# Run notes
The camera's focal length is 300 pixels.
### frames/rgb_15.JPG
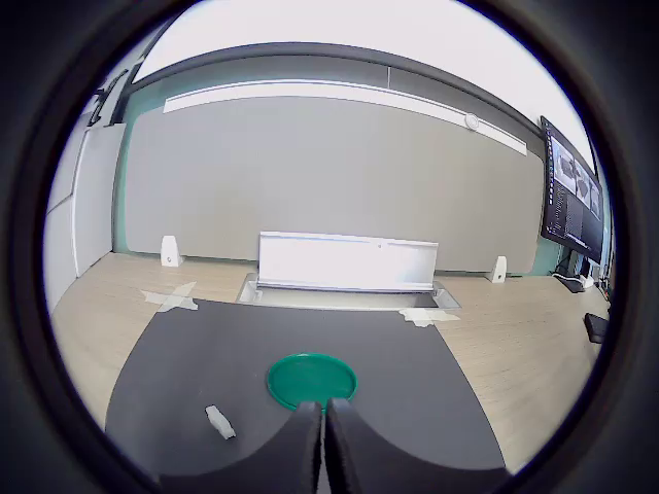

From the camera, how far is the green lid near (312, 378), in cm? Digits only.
26.5
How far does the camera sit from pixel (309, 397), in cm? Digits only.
23.8
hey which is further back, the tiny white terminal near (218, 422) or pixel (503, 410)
pixel (503, 410)
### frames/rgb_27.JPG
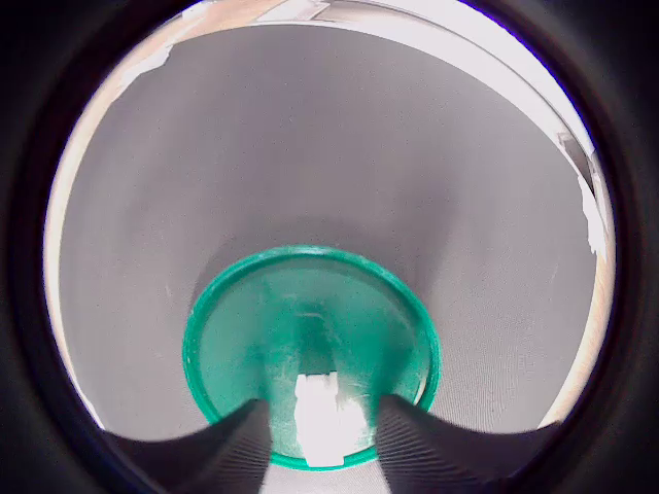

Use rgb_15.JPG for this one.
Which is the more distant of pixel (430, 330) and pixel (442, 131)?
pixel (442, 131)
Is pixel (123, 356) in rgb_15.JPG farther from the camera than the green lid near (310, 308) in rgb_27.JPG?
yes
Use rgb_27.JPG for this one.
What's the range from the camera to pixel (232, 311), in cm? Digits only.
8.2
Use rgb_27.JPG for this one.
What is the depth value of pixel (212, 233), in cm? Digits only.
8.6
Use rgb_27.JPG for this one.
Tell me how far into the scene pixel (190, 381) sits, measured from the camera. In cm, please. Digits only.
8.0
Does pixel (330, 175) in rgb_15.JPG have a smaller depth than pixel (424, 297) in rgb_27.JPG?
no
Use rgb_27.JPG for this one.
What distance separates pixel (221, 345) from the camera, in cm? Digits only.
8.2
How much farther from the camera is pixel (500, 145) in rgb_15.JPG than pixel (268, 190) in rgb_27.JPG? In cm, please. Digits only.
37.5
